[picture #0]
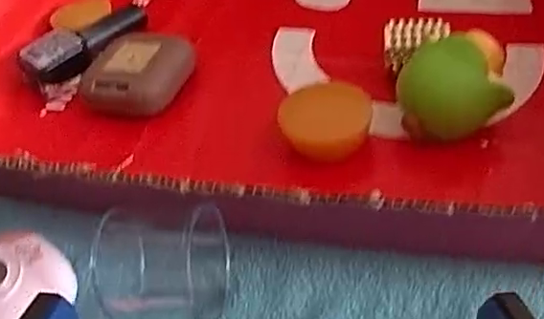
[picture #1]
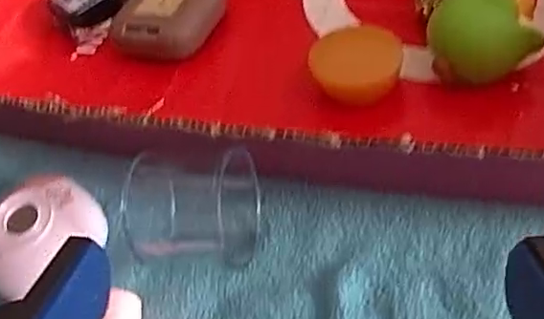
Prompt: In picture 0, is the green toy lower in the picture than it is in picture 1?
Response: Yes.

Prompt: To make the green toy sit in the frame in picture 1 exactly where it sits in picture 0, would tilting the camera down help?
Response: No.

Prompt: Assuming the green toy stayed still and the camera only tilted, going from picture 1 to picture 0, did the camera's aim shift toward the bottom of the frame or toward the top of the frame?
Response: Toward the top of the frame.

